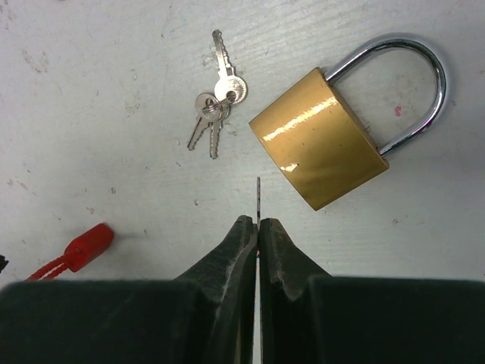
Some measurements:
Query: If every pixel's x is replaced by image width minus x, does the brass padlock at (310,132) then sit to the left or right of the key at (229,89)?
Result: left
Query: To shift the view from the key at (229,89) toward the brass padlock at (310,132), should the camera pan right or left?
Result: right
